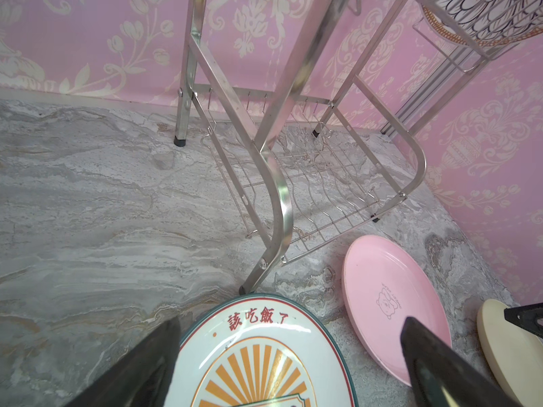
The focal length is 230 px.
> what depth is the spot at pixel (160, 88) at
Tell me briefly.
15.3in or so.
> Tell me which of the spot at pixel (76, 79) and the spot at pixel (287, 45) is more distant from the lens. Tell me briefly.
The spot at pixel (287, 45) is further.
> Please compute the straight-line distance between the spot at pixel (160, 88) and the spot at pixel (156, 305). Tell me briefly.
Close to 12.5in.
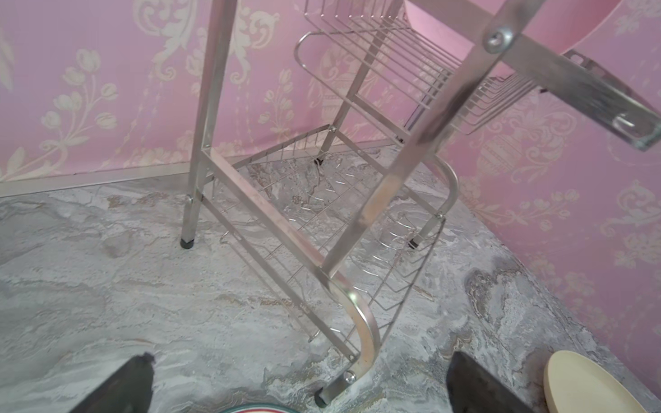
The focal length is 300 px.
> what depth is the spot at pixel (401, 234) at
Tell me briefly.
22.8in or so.
> Tell me which of the spot at pixel (247, 285) and the spot at pixel (635, 366) is more distant from the lens. Tell me briefly.
The spot at pixel (635, 366) is further.
> Please compute the straight-line distance between the spot at pixel (401, 234) and the spot at pixel (494, 358). Tell me briefly.
Close to 8.6in.
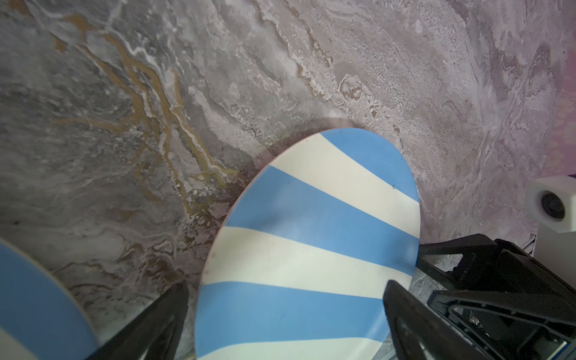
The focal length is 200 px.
> what depth is the spot at pixel (264, 119) at
Tell me briefly.
4.5in or so.
> Tell me which of the spot at pixel (414, 146) and the spot at pixel (115, 211) is more distant from the lens. Tell me briefly.
The spot at pixel (414, 146) is further.
> Please compute the straight-line distance between the spot at pixel (48, 288) and the spot at pixel (485, 238). Tell me briefly.
Close to 12.3in.
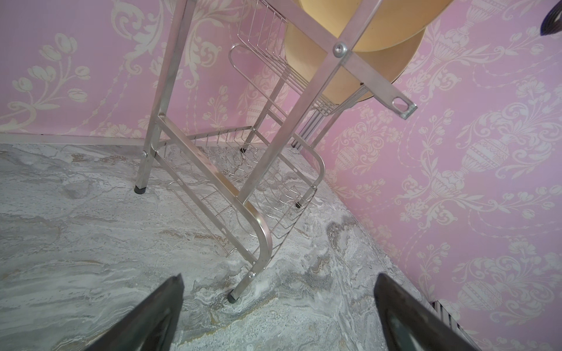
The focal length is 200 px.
> what depth is the spot at pixel (245, 75) at
Tell me briefly.
19.4in or so.
> Tell me which of the spot at pixel (199, 115) and the spot at pixel (472, 285) is more distant from the lens. Tell me briefly.
The spot at pixel (472, 285) is further.
> Please compute the straight-line distance between the spot at pixel (245, 75) and the spot at pixel (333, 335). Tell me briefly.
Close to 21.7in.
